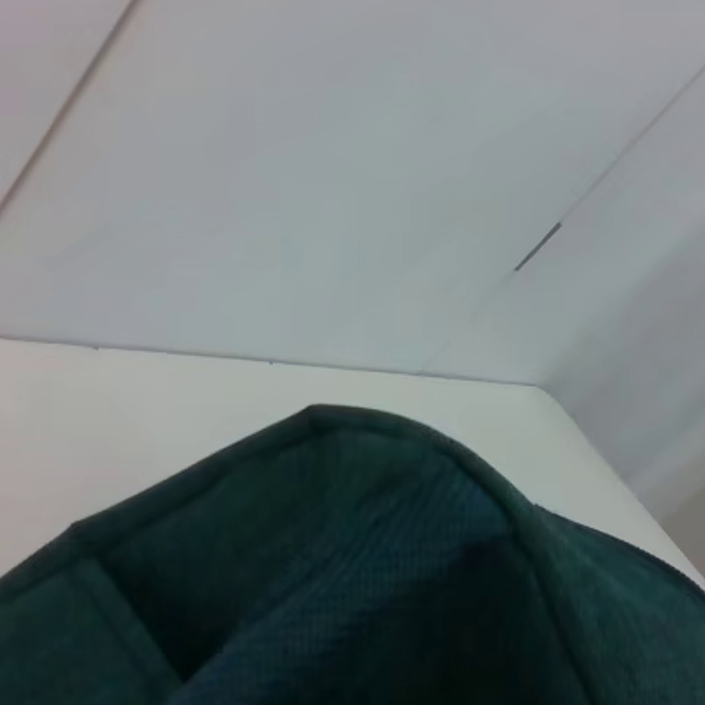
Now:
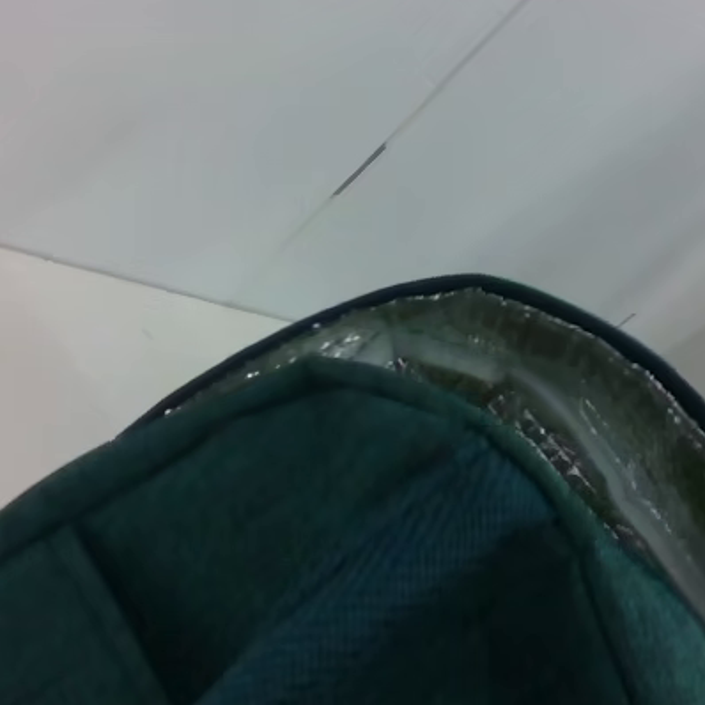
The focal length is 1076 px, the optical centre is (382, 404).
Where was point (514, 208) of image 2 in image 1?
[687, 253]
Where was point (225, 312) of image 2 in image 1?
[417, 381]
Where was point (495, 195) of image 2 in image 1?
[667, 246]
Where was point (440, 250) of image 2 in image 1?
[615, 300]
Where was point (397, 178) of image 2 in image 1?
[572, 247]
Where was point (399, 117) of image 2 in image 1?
[571, 199]
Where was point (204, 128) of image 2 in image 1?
[397, 239]
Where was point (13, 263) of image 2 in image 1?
[242, 369]
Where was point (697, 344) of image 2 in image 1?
out of view
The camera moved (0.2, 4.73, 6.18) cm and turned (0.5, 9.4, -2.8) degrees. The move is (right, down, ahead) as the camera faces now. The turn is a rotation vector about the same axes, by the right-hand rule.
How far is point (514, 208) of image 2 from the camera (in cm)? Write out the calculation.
In image 1: (687, 253)
Lens distortion: small
With the camera's turn undone = (687, 253) rotated by (-0.5, -9.4, 2.8) degrees = (509, 278)
Parallax in y = 278 - 208 = 70 px
Pixels from centre = 278 - 404 = -126 px
Depth = (focal length * move down - pixels from centre * move ahead) / parallax = (1076 * 4.73 - (-126) * 6.18) / 70 = (5089.48 - (-778.68)) / 70 = 5868.16 / 70 = 83.8 cm
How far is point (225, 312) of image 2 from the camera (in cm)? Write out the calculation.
In image 1: (417, 381)
Lens distortion: small
With the camera's turn undone = (417, 381) rotated by (-0.5, -9.4, 2.8) degrees = (241, 388)
Parallax in y = 388 - 312 = 76 px
Pixels from centre = 388 - 404 = -16 px
Depth = (focal length * move down - pixels from centre * move ahead) / parallax = (1076 * 4.73 - (-16) * 6.18) / 76 = (5089.48 - (-98.88)) / 76 = 5188.36 / 76 = 68.3 cm
